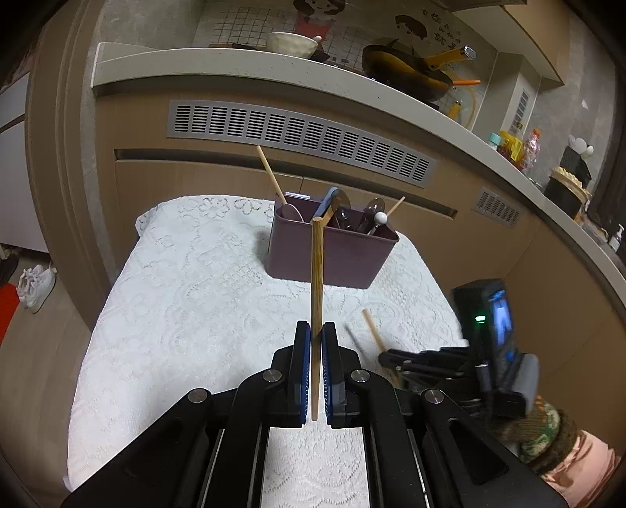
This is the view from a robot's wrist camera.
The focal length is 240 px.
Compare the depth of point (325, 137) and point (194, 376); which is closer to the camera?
point (194, 376)

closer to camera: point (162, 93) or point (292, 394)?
point (292, 394)

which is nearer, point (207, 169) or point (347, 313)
point (347, 313)

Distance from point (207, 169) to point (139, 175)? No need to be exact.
166 mm

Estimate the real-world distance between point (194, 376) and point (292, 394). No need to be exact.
202 mm

